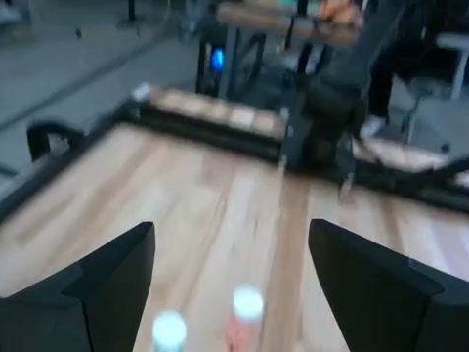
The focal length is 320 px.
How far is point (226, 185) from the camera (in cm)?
48.7
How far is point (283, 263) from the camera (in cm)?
38.1
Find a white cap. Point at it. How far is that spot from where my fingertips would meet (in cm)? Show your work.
Where the fingertips would meet: at (230, 234), depth: about 11.0 cm
White cap: at (169, 326), depth: about 24.4 cm
Ahead = object depth - fingertip depth = 24.4 - 11.0 = 13.4 cm
Right of the fingertips: about -3.5 cm
Down from the fingertips: about 9.4 cm
Straight-line distance = sqrt(ahead^2 + right^2 + down^2) = sqrt(13.4^2 + (-3.5)^2 + 9.4^2) = 16.7 cm
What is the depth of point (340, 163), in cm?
52.2
